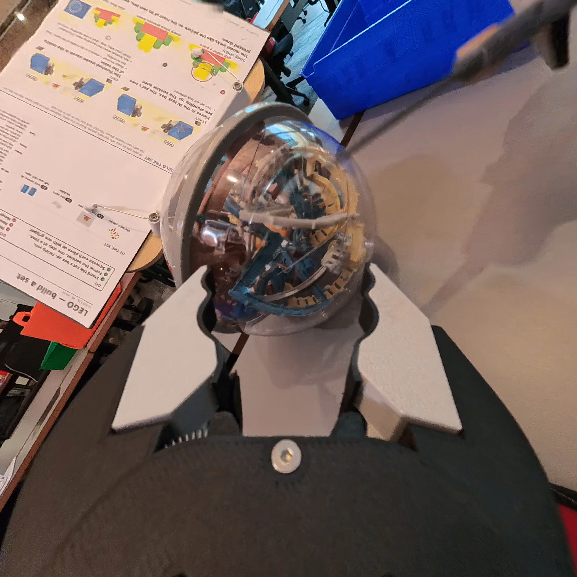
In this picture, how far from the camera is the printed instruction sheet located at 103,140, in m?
Depth: 0.302 m.
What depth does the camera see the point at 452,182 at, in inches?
The camera is 10.0 in from the point at 452,182.
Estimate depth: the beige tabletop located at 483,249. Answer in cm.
Estimated at 20.9 cm.
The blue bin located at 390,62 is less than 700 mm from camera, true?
yes
